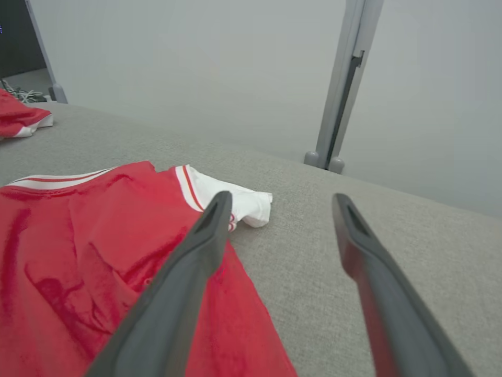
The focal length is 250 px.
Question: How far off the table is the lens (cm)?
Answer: It's 19.5 cm up.

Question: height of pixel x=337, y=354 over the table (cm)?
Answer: It's 0.0 cm up.

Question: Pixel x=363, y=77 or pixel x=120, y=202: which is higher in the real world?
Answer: It's pixel x=363, y=77.

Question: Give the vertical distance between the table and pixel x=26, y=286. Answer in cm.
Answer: It's 1.7 cm up.

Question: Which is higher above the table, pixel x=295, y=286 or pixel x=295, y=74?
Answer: It's pixel x=295, y=74.

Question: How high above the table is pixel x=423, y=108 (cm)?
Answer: It's 6.8 cm up.

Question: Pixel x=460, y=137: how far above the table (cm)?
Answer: Its height is 2.7 cm.

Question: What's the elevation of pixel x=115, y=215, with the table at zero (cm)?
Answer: Its height is 3.3 cm.

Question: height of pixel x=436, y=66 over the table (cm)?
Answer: It's 15.2 cm up.

